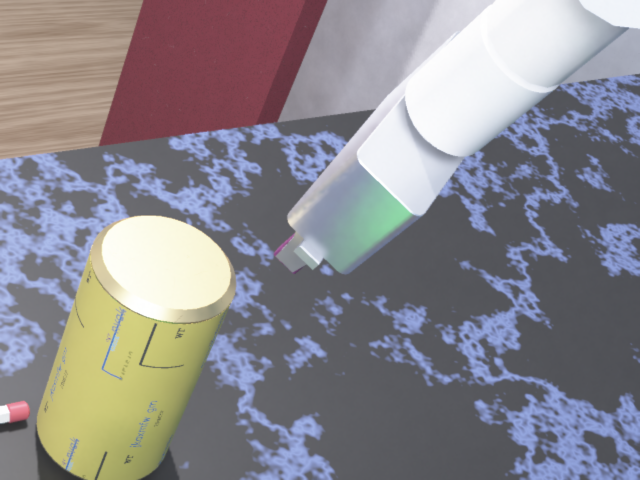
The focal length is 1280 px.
So how far away from us is the surface at 135,292 in this picture? 21.2in
Could you estimate how far the can at 133,347 is from the camera? 21.6in
I need the actual distance from the can at 133,347 to the surface at 128,305, not the on-screen one. 0.9in
How far from the surface at 146,463 is the surface at 48,77? 67.2in
what is distance between the surface at 135,292 and the surface at 206,181 11.0in
Is the surface at 146,463 less than 10in away from where the picture was taken? Reply YES or NO. NO
Is it the surface at 206,181 or the surface at 128,305 that's farther from the camera? The surface at 206,181
The surface at 156,286 is how far from the surface at 155,371? 1.6in
